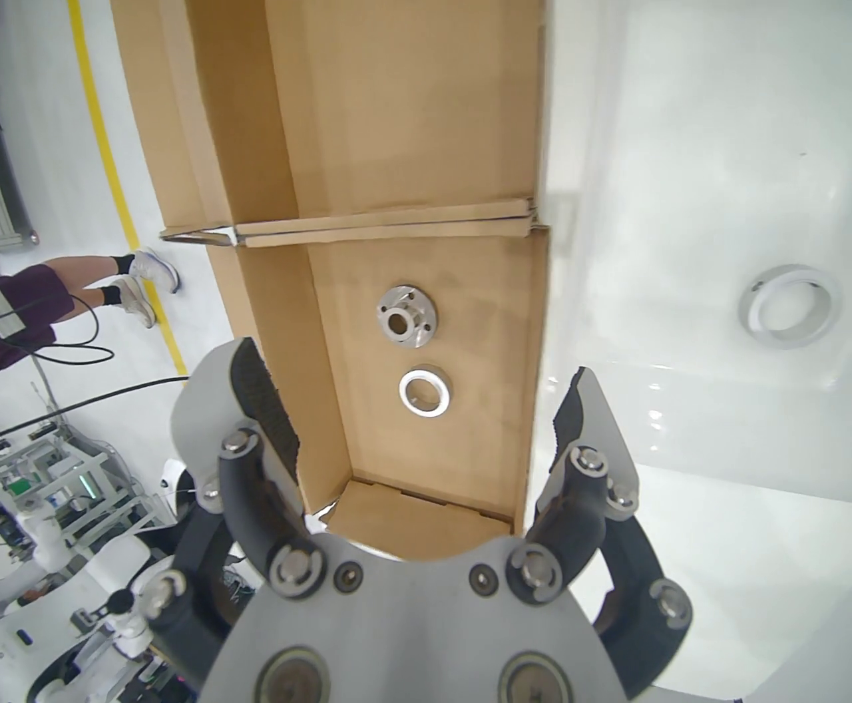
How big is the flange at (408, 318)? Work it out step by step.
True size ≈ 5.5 cm
Endpoints: (395, 286), (420, 346)
Apparent size = sqrt((420 - 395)^2 + (346 - 286)^2) = 65 px
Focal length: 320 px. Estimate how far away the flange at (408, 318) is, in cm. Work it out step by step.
Depth = focal length * true size / apparent size = 320 * 5.5 / 65 = 27.1 cm
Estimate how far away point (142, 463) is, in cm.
253.8
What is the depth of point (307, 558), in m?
0.059
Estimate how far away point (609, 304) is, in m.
0.215
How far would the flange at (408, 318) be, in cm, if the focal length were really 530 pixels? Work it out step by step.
Depth = focal length * true size / apparent size = 530 * 5.5 / 65 = 44.8 cm
